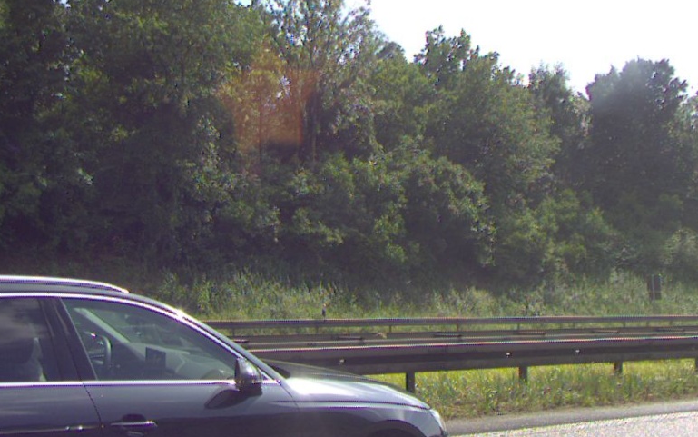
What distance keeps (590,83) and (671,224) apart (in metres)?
11.8

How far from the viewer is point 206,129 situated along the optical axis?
4470cm

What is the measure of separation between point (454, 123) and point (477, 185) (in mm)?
3934

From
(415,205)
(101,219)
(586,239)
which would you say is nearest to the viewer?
(101,219)

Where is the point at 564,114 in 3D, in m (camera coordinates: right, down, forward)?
(14.62, -6.90, 67.97)

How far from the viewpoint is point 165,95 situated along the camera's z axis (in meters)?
39.3

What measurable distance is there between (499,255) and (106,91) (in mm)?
23807

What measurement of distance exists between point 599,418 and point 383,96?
41.6 metres

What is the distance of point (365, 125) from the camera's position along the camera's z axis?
5235 centimetres

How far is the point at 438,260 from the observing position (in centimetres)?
5184

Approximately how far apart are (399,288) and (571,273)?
51.0ft

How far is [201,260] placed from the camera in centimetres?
4002

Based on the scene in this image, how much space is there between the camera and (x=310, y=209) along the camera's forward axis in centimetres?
4444

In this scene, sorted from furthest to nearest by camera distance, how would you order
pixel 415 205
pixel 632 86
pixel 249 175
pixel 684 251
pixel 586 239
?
pixel 632 86
pixel 684 251
pixel 586 239
pixel 415 205
pixel 249 175

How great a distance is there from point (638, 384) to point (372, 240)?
107ft

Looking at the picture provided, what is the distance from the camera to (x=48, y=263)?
34803 mm

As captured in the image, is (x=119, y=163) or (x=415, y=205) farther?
(x=415, y=205)

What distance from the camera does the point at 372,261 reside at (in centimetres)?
4705

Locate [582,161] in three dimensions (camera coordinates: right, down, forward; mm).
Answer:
(16021, -3790, 68644)

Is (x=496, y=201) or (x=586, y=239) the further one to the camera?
(x=586, y=239)

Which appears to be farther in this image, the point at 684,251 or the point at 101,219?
the point at 684,251

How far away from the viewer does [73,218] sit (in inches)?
1460

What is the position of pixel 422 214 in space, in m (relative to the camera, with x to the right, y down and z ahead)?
(3.79, -0.13, 51.16)
